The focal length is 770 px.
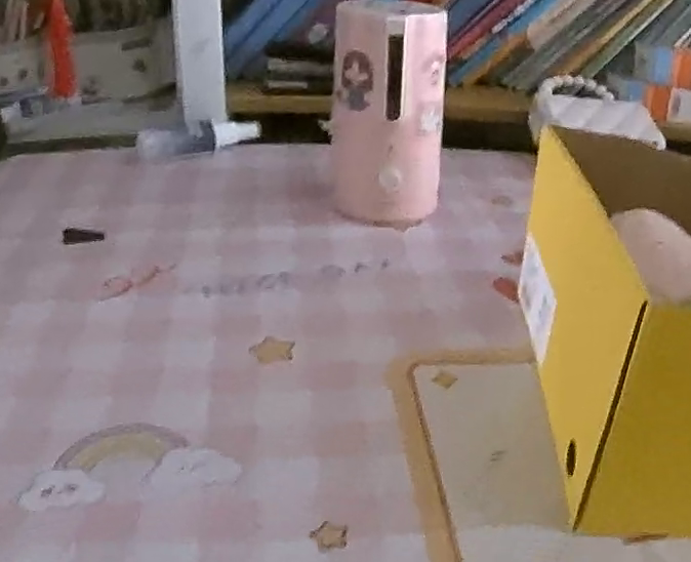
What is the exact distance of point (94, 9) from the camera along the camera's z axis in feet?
2.830

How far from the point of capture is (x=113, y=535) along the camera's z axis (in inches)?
11.93

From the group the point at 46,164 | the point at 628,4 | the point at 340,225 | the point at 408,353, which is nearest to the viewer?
the point at 408,353

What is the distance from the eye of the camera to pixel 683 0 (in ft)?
2.575

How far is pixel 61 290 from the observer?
0.489 metres

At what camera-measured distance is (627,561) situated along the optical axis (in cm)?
30.2

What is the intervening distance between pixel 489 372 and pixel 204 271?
20.6cm

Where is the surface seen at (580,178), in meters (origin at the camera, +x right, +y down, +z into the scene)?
(0.115, -0.052, 0.364)

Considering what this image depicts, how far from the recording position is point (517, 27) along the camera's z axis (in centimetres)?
79.9

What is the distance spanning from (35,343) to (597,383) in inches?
12.44

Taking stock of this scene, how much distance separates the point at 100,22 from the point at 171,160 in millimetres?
287

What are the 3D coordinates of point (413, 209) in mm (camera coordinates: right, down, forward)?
(52, -55, 586)

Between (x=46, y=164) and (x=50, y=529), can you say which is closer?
(x=50, y=529)

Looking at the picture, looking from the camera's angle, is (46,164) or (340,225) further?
(46,164)

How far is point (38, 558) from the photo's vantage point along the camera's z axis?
0.946 ft

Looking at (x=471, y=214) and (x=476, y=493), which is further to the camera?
(x=471, y=214)

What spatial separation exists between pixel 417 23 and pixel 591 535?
0.362 meters

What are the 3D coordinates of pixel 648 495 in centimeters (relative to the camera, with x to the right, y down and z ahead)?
(13.1, 8.8, 30.1)

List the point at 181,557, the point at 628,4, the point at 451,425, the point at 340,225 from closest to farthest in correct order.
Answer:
1. the point at 181,557
2. the point at 451,425
3. the point at 340,225
4. the point at 628,4

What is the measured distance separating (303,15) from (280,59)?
5.9 centimetres

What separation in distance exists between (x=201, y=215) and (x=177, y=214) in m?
0.019

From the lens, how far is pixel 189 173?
674mm

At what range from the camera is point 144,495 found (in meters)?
0.325
